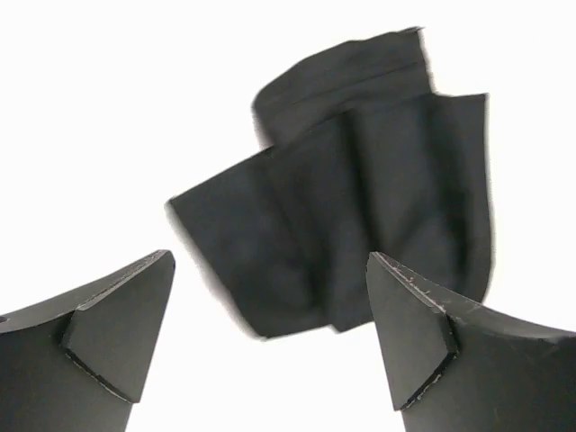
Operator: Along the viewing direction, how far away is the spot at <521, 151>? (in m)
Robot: 0.399
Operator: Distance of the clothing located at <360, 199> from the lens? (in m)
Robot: 0.324
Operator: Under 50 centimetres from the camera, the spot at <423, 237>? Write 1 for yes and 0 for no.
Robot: 1
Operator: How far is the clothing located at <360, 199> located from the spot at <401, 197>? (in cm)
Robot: 4.1
